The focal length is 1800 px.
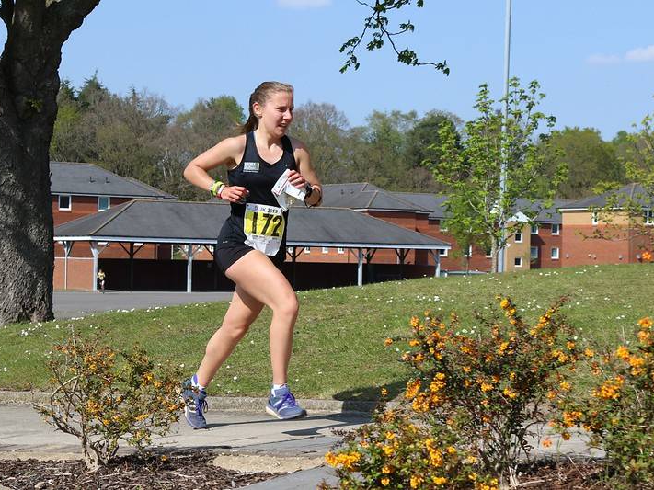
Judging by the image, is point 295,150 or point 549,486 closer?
point 549,486

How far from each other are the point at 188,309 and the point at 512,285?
6496 mm

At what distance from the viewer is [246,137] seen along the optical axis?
40.7 ft

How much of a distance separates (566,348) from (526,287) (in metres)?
20.5

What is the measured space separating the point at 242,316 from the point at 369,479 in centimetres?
596

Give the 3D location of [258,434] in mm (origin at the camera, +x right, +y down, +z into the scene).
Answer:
(-470, 1290, 12280)

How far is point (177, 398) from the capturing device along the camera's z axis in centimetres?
1032

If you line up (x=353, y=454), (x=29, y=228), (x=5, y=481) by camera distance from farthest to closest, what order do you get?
(x=29, y=228), (x=5, y=481), (x=353, y=454)

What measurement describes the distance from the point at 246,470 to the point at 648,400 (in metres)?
2.85

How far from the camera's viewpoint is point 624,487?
7.16 meters

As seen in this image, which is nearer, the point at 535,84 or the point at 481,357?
the point at 481,357

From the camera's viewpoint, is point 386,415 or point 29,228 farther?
point 29,228

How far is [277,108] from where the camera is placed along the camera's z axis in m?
12.2

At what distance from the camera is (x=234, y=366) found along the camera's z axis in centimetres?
1818

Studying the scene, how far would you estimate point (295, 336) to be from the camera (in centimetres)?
2058

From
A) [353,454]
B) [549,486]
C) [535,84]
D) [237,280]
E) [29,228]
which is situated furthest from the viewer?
[535,84]

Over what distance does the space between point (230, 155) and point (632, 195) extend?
214 feet

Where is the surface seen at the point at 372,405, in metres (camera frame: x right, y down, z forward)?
(0.38, 1.35, 15.14)

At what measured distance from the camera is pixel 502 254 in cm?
5964

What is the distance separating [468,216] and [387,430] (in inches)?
2819

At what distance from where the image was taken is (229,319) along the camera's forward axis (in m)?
12.7

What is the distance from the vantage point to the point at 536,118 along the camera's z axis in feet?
223

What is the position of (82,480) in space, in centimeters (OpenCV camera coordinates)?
(-127, 123, 938)
